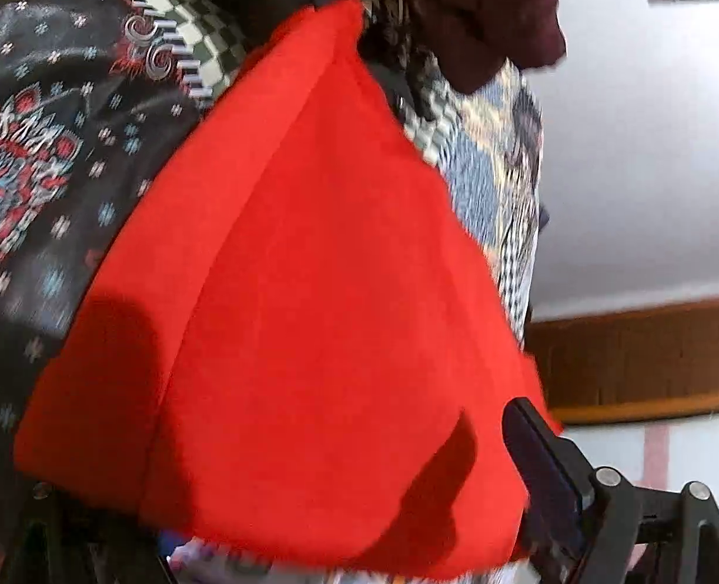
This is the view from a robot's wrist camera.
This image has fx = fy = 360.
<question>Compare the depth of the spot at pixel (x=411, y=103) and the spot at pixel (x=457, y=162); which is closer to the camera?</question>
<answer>the spot at pixel (x=411, y=103)</answer>
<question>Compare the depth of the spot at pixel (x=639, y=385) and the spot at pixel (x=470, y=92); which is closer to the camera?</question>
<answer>the spot at pixel (x=470, y=92)</answer>
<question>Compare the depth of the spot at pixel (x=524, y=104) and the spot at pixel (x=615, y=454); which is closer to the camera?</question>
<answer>the spot at pixel (x=524, y=104)</answer>
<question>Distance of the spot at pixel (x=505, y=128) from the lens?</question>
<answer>approx. 48.1 cm</answer>
